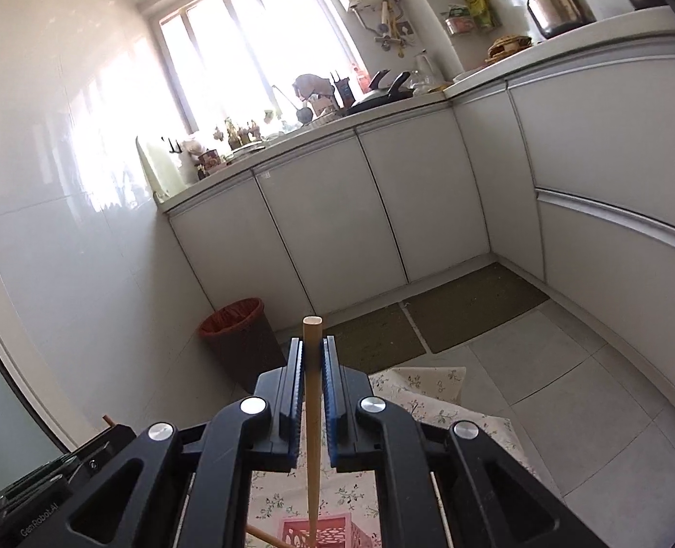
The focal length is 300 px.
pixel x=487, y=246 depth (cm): 118.7
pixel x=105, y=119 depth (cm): 73.1
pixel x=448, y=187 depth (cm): 108.4
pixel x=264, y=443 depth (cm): 6.5
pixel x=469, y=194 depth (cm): 109.7
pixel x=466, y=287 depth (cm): 117.0
